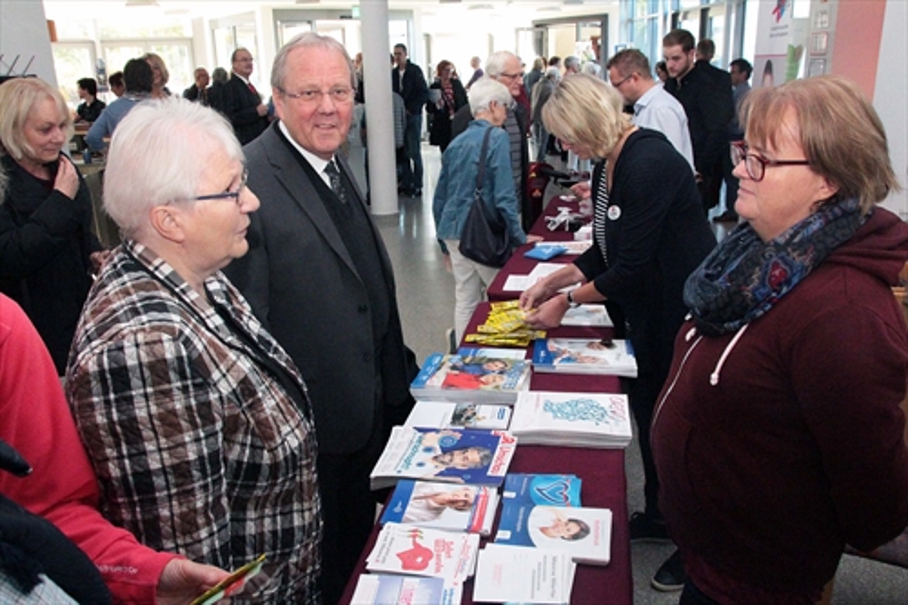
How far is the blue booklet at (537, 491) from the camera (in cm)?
147.6
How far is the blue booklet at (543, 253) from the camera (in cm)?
336.1
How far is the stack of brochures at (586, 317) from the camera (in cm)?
250.6
